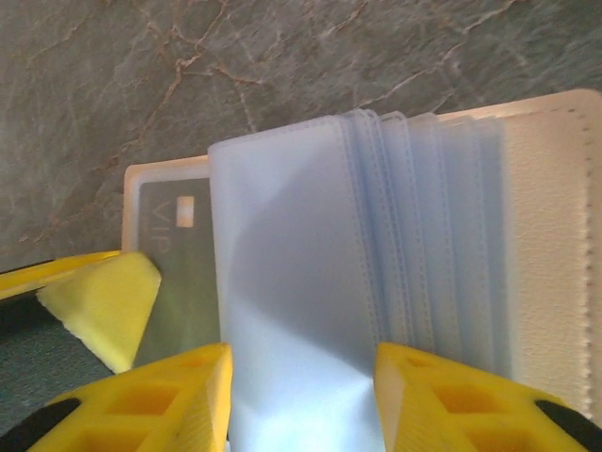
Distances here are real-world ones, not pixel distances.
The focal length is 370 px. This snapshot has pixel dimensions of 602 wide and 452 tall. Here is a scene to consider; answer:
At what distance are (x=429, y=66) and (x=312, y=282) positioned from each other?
0.204 ft

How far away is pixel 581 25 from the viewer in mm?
75

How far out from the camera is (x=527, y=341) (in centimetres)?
7.6

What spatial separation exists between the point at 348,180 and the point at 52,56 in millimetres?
209

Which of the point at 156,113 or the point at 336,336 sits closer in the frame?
the point at 336,336

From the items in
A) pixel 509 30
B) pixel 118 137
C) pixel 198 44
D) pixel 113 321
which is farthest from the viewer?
pixel 118 137

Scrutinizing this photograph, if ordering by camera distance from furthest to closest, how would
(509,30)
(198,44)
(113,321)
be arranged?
(198,44) > (113,321) > (509,30)

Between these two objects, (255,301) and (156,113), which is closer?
(255,301)

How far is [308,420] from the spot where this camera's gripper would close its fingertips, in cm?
1.7

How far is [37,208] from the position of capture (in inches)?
8.49

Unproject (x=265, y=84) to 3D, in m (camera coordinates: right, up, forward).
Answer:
(-0.013, 0.046, 0.121)

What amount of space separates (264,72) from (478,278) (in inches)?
3.56

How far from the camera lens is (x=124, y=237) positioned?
152mm

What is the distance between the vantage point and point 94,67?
0.590 ft

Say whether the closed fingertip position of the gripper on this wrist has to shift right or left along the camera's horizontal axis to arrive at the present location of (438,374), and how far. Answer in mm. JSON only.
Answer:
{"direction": "right", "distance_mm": 27}

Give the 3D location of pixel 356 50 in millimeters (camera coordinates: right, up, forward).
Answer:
(15, 49, 103)

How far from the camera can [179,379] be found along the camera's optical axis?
2.82 inches

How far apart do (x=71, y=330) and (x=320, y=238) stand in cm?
7.3

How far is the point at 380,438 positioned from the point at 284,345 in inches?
1.28

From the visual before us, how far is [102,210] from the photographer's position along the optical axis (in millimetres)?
176

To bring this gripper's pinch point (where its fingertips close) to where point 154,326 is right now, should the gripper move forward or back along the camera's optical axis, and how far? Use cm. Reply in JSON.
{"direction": "forward", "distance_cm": 4.5}

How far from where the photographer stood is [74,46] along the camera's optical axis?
7.49 inches

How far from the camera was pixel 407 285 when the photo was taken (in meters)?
0.085

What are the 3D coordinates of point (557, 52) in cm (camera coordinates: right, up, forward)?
(5.4, 3.6, 7.8)

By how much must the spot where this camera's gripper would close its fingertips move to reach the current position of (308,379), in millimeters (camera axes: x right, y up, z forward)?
(1, -5, 2)

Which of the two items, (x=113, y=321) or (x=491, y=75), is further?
(x=113, y=321)

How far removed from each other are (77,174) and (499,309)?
0.653 feet
